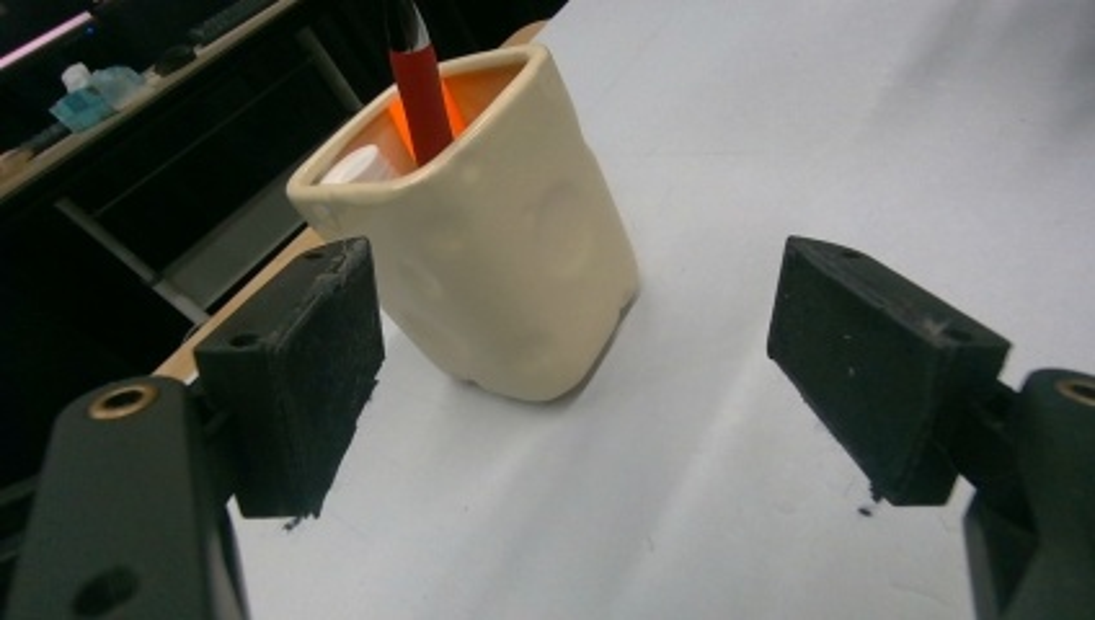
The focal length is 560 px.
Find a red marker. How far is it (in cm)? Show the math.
Pixel: (422, 81)
Endpoints: (395, 84), (438, 76)
Apparent span = sqrt((438 - 395)^2 + (84 - 76)^2) = 44 px
Physical span: about 1.1 cm
Depth = focal length * physical span / apparent span = 560 * 1.1 / 44 = 14.0 cm
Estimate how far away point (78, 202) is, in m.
1.282
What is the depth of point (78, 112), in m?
0.993
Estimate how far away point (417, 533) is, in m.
0.205
